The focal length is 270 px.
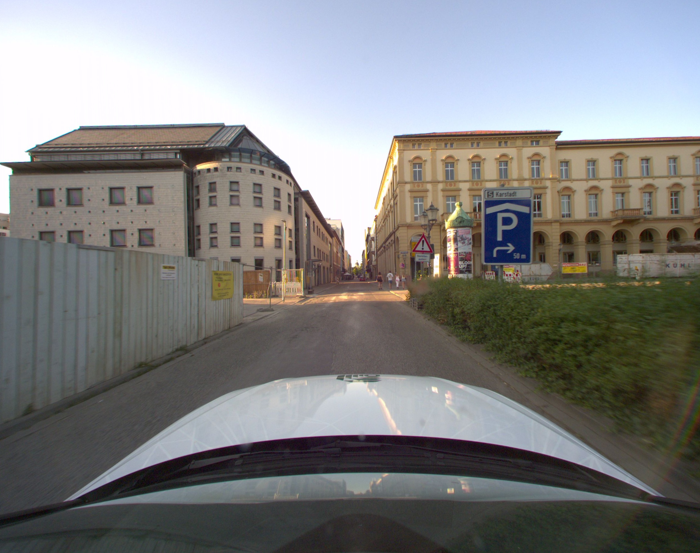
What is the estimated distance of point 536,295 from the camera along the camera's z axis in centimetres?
366

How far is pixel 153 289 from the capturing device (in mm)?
5042

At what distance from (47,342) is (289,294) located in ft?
54.6

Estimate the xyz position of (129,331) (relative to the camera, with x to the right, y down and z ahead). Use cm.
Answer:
(-367, 91, 450)

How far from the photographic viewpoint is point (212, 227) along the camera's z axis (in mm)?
23728

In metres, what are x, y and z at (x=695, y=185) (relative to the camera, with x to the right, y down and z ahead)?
(41.57, -10.82, 31.07)

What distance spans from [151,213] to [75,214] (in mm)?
6559

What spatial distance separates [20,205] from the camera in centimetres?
2332

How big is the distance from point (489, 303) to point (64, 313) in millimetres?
6016

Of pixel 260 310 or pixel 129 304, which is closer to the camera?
pixel 129 304

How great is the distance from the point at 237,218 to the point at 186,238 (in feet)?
15.5

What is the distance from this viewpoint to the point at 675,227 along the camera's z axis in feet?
104

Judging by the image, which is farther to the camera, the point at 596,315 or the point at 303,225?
the point at 303,225

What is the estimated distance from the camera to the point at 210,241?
23733 mm

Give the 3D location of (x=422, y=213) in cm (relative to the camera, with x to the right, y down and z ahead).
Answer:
(320, -277, 1167)

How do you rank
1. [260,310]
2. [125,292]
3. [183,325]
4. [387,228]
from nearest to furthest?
[125,292]
[183,325]
[260,310]
[387,228]

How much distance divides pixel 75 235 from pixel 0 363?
29.0 meters

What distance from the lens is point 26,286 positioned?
10.3 ft

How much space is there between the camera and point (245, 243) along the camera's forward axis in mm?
23718

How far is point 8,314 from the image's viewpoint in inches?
117

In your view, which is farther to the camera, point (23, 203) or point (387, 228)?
point (387, 228)

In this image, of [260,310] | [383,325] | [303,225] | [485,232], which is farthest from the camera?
[303,225]

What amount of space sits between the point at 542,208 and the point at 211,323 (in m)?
37.1
